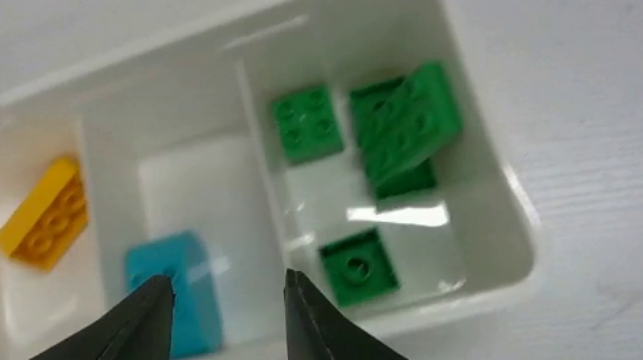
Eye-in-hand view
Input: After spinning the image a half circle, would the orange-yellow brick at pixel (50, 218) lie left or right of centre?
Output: right
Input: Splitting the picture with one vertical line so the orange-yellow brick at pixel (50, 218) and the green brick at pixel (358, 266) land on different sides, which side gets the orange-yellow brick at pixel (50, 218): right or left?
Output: left
